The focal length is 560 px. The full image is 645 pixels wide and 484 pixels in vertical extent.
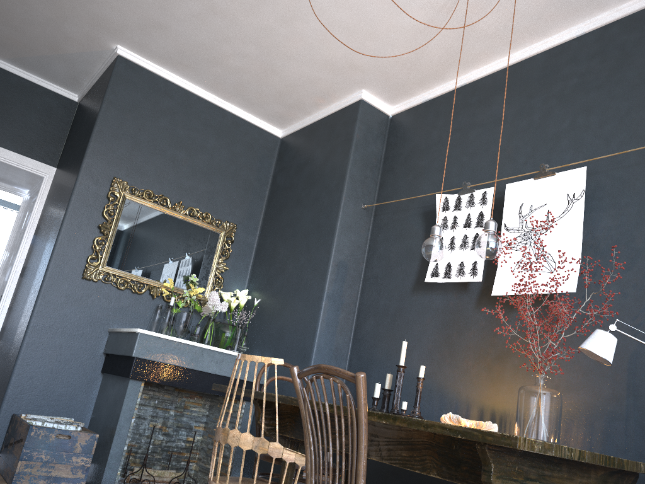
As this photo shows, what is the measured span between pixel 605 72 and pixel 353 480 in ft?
8.33

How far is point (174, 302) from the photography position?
4213mm

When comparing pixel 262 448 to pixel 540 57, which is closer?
pixel 262 448

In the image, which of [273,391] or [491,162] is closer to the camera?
[491,162]

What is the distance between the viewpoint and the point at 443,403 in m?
3.07

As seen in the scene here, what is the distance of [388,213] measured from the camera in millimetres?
3963

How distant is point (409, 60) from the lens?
3708mm

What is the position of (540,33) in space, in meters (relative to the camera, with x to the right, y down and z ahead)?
(1.26, -1.26, 3.24)

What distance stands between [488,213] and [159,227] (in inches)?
95.6

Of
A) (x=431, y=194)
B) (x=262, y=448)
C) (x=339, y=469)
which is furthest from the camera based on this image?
(x=431, y=194)

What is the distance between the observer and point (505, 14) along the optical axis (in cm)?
315

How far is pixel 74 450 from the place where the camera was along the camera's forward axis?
10.4 feet

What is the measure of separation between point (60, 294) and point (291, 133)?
2.29 meters

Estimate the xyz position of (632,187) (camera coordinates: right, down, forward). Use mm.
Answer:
(1450, -296, 2610)

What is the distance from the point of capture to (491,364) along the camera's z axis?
2909 millimetres

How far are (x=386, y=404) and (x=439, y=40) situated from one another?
221 cm

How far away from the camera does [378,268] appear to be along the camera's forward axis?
3.87 meters

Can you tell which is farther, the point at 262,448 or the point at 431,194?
the point at 431,194

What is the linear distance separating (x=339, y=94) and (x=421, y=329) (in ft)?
6.36

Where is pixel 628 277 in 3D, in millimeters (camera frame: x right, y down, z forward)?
(1366, 119, 2494)

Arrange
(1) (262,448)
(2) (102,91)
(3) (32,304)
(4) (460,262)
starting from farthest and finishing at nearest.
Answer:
1. (2) (102,91)
2. (3) (32,304)
3. (4) (460,262)
4. (1) (262,448)

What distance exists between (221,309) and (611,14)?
9.97ft

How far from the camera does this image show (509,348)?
2856 mm
